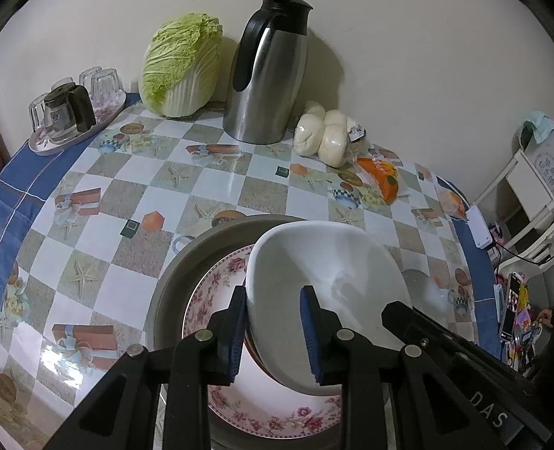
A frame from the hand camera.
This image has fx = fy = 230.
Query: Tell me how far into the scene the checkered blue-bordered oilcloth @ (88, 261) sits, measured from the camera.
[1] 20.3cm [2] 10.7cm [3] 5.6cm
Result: [1] 20.3cm
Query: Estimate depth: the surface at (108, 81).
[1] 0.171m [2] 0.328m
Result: [2] 0.328m
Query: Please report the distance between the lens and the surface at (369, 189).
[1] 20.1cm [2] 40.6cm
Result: [2] 40.6cm
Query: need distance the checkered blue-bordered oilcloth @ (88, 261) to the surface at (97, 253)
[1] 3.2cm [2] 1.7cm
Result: [2] 1.7cm
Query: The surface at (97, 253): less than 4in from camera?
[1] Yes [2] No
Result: [2] No
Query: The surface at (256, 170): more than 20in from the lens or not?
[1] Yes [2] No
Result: [2] No
